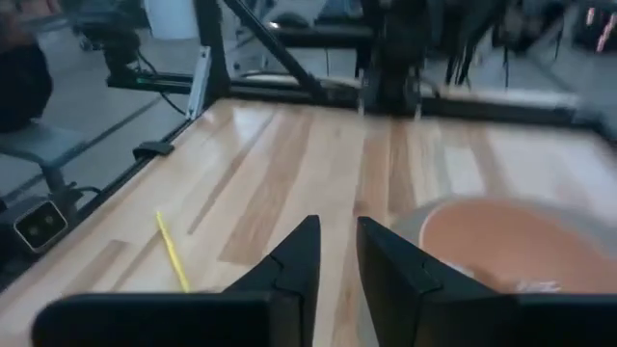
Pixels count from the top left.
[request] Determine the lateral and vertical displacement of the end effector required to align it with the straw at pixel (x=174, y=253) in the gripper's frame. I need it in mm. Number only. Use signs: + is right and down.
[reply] (-156, 140)
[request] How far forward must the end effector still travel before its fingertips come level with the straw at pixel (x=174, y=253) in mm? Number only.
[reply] 190
